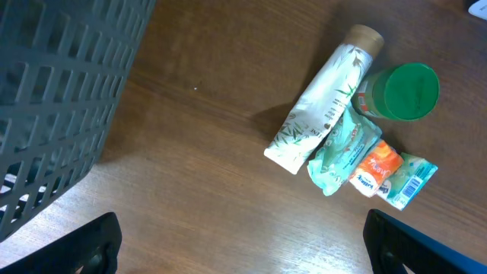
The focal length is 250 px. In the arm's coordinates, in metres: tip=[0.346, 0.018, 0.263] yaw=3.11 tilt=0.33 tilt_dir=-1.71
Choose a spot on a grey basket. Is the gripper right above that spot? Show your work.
Grey basket: pixel (70, 39)
Spot straight below the gripper: (236, 137)
Offset right in the picture ≈ -0.118 m
Offset up in the picture ≈ 0.091 m
Picture right, in the arm's axes = (cos(yaw), sin(yaw)) = (cos(3.11), sin(3.11)) = (-1.000, 0.032)
Picture up, in the arm's axes = (-sin(yaw), cos(yaw)) = (-0.032, -1.000)
Move = offset right × picture right + offset up × picture up = -0.118 × (-1.000, 0.032) + 0.091 × (-0.032, -1.000) = (0.115, -0.095) m
Goal = tip + move = (0.346, 0.018) + (0.115, -0.095) = (0.461, -0.077) m
Distance to move = √(0.115² + (-0.095)²) = 0.149 m
Lined up (within 0.02 m)? 0.149 ≥ 0.02, so no
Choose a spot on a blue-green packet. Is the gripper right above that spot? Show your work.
Blue-green packet: pixel (403, 185)
Spot straight below the gripper: (236, 137)
Offset right in the picture ≈ 0.226 m
Offset up in the picture ≈ -0.059 m
Picture right, in the arm's axes = (cos(yaw), sin(yaw)) = (cos(3.11), sin(3.11)) = (-1.000, 0.032)
Picture up, in the arm's axes = (-sin(yaw), cos(yaw)) = (-0.032, -1.000)
Move = offset right × picture right + offset up × picture up = 0.226 × (-1.000, 0.032) + (-0.059) × (-0.032, -1.000) = (-0.224, 0.066) m
Goal = tip + move = (0.346, 0.018) + (-0.224, 0.066) = (0.122, 0.084) m
Distance to move = √((-0.224)² + 0.066²) = 0.234 m
Lined up (within 0.02 m)? 0.234 ≥ 0.02, so no
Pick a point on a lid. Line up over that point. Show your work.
Lid: pixel (412, 92)
Spot straight below the gripper: (236, 137)
Offset right in the picture ≈ 0.199 m
Offset up in the picture ≈ 0.063 m
Picture right, in the arm's axes = (cos(yaw), sin(yaw)) = (cos(3.11), sin(3.11)) = (-1.000, 0.032)
Picture up, in the arm's axes = (-sin(yaw), cos(yaw)) = (-0.032, -1.000)
Move = offset right × picture right + offset up × picture up = 0.199 × (-1.000, 0.032) + 0.063 × (-0.032, -1.000) = (-0.201, -0.057) m
Goal = tip + move = (0.346, 0.018) + (-0.201, -0.057) = (0.145, -0.039) m
Distance to move = √((-0.201)² + (-0.057)²) = 0.209 m
Lined up to begin with (within 0.02 m)? 0.209 ≥ 0.02, so no
